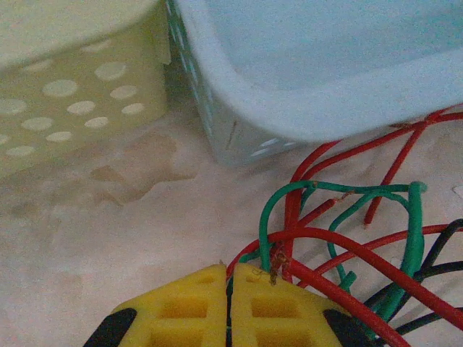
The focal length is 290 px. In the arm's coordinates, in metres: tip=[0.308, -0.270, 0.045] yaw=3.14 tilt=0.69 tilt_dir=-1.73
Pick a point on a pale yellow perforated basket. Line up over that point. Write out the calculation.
Pale yellow perforated basket: pixel (82, 61)
Going straight down, the gripper lands at: (219, 269)
Error right in the picture ~ -0.041 m
Error up in the picture ~ 0.057 m
Picture right, in the arm's axes = (cos(yaw), sin(yaw)) = (cos(3.14), sin(3.14)) = (-1.000, 0.002)
Picture up, in the arm's axes = (-sin(yaw), cos(yaw)) = (-0.002, -1.000)
Move = error right * picture right + error up * picture up = -0.041 * (-1.000, 0.002) + 0.057 * (-0.002, -1.000) = (0.041, -0.057) m
Goal = tip + move = (0.308, -0.270) + (0.041, -0.057) = (0.349, -0.327) m
Length of the move = sqrt(0.041**2 + (-0.057)**2) = 0.070 m
Lined up before the move (within 0.02 m)? 0.070 >= 0.02, so no
